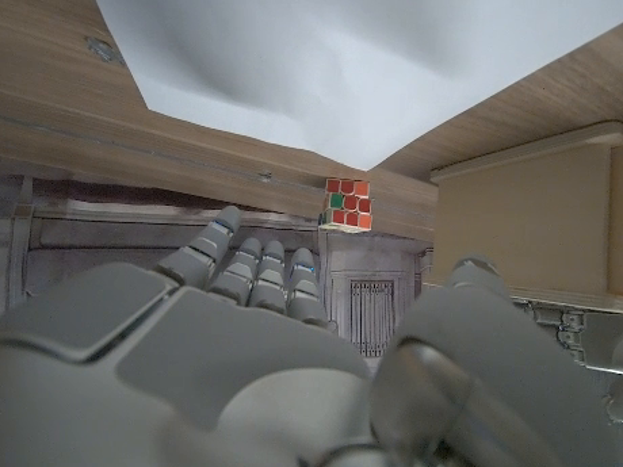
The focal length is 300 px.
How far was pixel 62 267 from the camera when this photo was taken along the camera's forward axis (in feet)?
1.91

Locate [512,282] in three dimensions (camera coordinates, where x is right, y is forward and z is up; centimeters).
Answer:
(15.3, 22.2, -3.4)

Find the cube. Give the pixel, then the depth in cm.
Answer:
(347,202), 39.4 cm

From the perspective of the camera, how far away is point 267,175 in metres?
0.43

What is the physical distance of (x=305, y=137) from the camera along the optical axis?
0.29m

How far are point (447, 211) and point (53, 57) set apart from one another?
0.34 meters

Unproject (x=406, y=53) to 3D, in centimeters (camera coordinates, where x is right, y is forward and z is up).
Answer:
(5.2, 16.3, 9.0)

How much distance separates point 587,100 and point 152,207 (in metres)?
0.70

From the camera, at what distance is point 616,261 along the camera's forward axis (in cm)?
17.7

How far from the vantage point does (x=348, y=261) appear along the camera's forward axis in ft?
2.60

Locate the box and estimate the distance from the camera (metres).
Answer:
[564, 209], 0.203 metres

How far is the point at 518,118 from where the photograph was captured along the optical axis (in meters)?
0.20

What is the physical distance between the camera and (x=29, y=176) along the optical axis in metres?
0.61

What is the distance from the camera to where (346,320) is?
779mm

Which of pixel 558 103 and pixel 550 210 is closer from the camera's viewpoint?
pixel 558 103

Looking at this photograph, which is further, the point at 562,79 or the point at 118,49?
the point at 118,49

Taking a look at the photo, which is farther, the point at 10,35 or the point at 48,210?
the point at 48,210

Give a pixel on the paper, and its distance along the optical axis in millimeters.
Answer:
(401, 48), 159 millimeters

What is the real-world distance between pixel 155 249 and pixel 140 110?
422 mm

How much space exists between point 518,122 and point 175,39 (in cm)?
22.8
